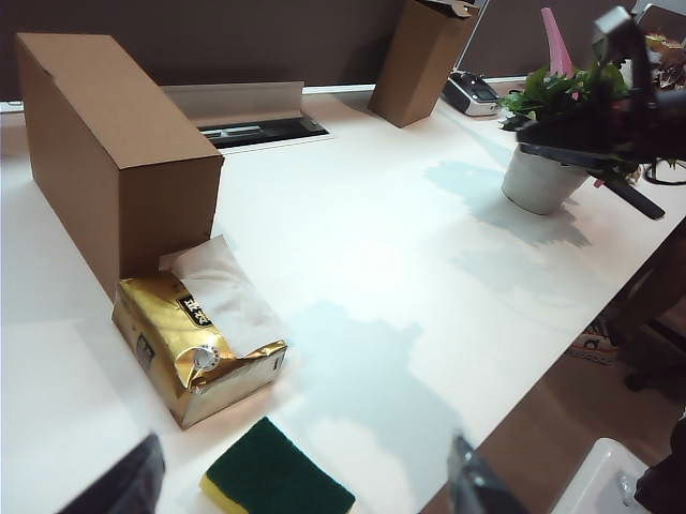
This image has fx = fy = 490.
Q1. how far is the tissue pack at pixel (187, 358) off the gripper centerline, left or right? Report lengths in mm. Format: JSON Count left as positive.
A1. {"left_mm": 130}

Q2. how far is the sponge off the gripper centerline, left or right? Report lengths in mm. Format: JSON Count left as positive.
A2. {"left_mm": 62}

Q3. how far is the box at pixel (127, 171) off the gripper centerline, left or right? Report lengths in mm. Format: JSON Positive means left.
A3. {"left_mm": 168}

